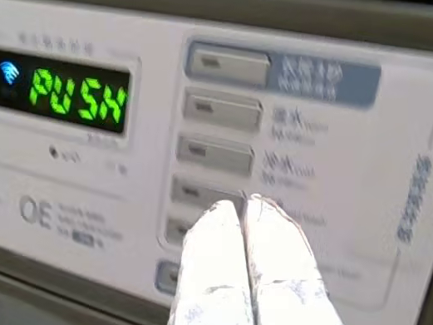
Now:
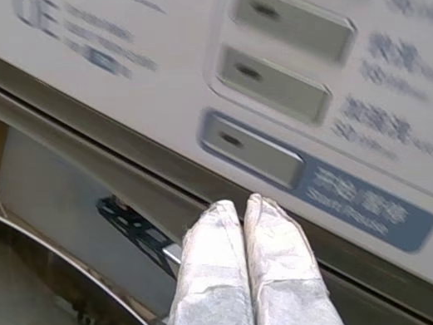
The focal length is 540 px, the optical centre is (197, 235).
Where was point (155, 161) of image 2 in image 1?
[124, 307]
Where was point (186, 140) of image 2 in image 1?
[147, 286]
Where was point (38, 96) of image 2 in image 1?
[32, 272]
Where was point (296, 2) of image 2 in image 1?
[208, 185]
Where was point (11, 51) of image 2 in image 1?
[13, 242]
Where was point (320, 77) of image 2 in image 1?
hidden
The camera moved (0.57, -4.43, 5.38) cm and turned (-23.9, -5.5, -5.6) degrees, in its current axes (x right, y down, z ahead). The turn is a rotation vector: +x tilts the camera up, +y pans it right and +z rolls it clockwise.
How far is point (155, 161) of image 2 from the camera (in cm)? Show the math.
Same point in image 1: (124, 307)
Lens distortion: small
Corrected for the turn = (124, 307) rotated by (23.9, 5.5, 5.6) degrees = (180, 72)
Disparity in y = 72 - 161 = -89 px
Pixels from centre = 72 - 235 = -163 px
Depth = (focal length * move down - pixels from centre * move ahead) / disparity = (540 * (-4.43) - (-163) * 5.38) / (-89) = (-2392.2 - (-876.94)) / (-89) = -1515.26 / (-89) = 17.0 cm
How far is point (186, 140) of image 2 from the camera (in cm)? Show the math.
Same point in image 1: (147, 286)
Lens distortion: small
Corrected for the turn = (147, 286) rotated by (23.9, 5.5, 5.6) degrees = (205, 52)
Disparity in y = 52 - 140 = -88 px
Pixels from centre = 52 - 235 = -183 px
Depth = (focal length * move down - pixels from centre * move ahead) / disparity = (540 * (-4.43) - (-183) * 5.38) / (-88) = (-2392.2 - (-984.54)) / (-88) = -1407.66 / (-88) = 16.0 cm
